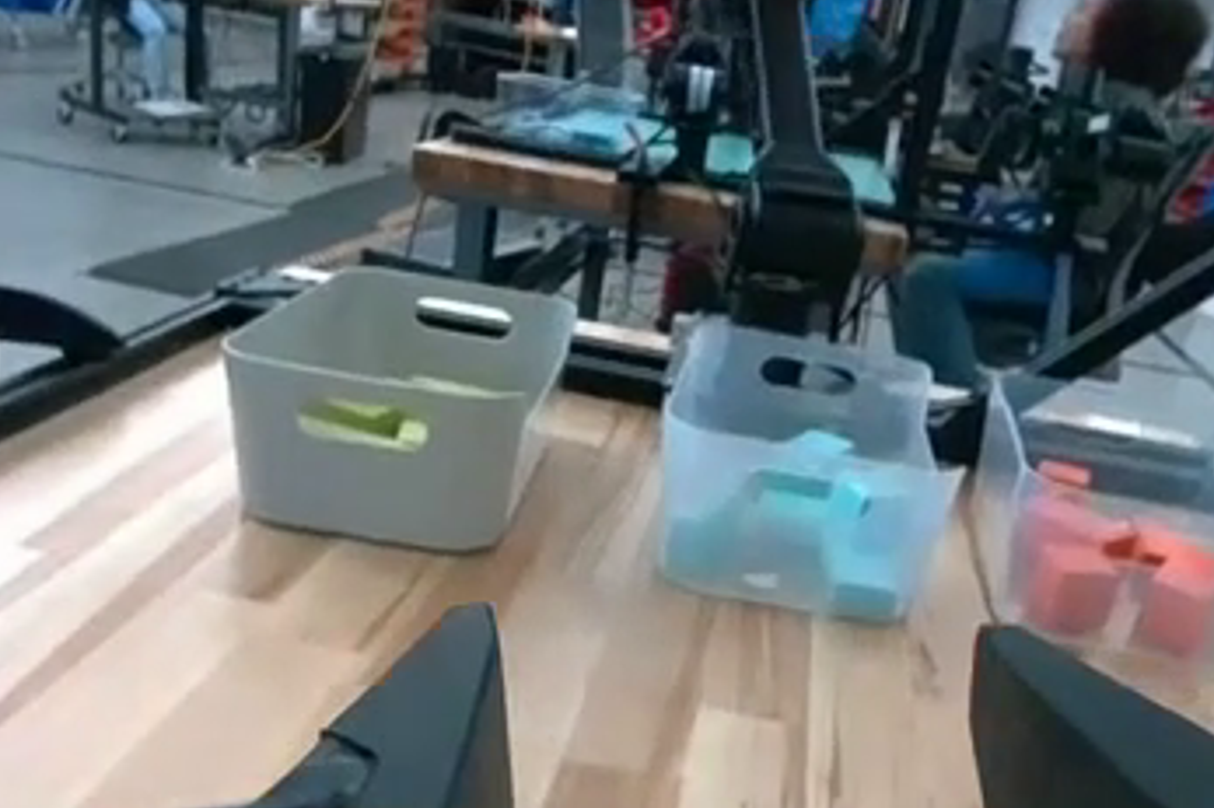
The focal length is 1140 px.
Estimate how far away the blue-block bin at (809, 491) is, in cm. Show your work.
Actual size ≈ 13.1 cm
Edge pixels: (661, 448), (950, 503)
Apparent size = √((950 - 661)² + (503 - 448)²) = 294 px
Distance = focal length · actual size / apparent size = 1140 · 13.1 / 294 = 50.8 cm
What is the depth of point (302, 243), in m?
4.03
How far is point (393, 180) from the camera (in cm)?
484.7
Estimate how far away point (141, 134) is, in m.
5.03
